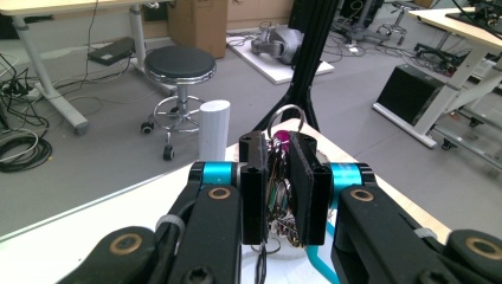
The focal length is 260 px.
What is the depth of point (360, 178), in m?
0.08
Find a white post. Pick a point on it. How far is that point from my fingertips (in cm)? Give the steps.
Where the fingertips would meet: pixel (274, 156), depth: about 11.2 cm
White post: pixel (213, 129), depth: about 17.1 cm
Ahead = object depth - fingertip depth = 17.1 - 11.2 = 5.9 cm
Right of the fingertips: about -3.5 cm
Down from the fingertips: about -1.4 cm
Straight-line distance = sqrt(ahead^2 + right^2 + down^2) = sqrt(5.9^2 + (-3.5)^2 + (-1.4)^2) = 7.0 cm
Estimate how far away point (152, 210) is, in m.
0.41
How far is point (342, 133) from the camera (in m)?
1.69
